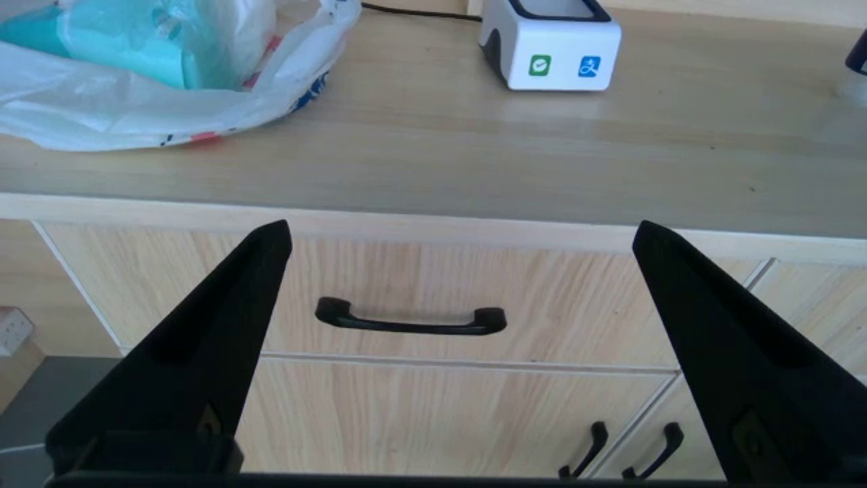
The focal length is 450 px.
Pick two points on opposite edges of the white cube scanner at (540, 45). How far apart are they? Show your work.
Actual size: about 12.4 cm
Edges: (481, 45), (618, 45)
Apparent size = 618 - 481 = 137 px
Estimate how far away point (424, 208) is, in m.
0.258
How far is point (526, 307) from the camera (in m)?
0.313
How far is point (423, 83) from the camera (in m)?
0.376
